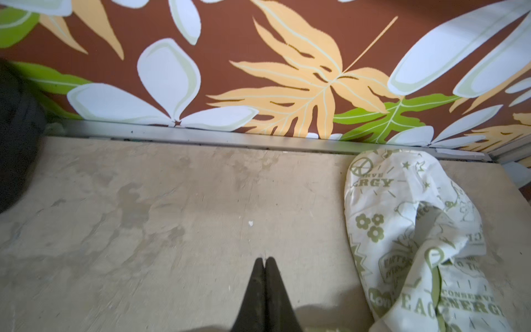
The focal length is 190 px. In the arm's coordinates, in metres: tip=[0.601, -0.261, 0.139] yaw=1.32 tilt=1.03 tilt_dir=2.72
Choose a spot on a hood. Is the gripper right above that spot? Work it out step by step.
Hood: pixel (402, 216)
Spot straight below the gripper: (233, 276)
Error right in the picture ≈ 0.176 m
Error up in the picture ≈ 0.054 m
Picture right, in the arm's axes = (cos(yaw), sin(yaw)) = (cos(1.32), sin(1.32)) = (0.248, 0.969)
Picture up, in the arm's axes = (-sin(yaw), cos(yaw)) = (-0.969, 0.248)
Move = error right × picture right + error up × picture up = 0.176 × (0.248, 0.969) + 0.054 × (-0.969, 0.248) = (-0.009, 0.184) m
Goal = tip + move = (0.601, -0.261) + (-0.009, 0.184) = (0.592, -0.077) m
Distance to move = √((-0.009)² + 0.184²) = 0.184 m
Lined up (within 0.02 m)? 0.184 ≥ 0.02, so no
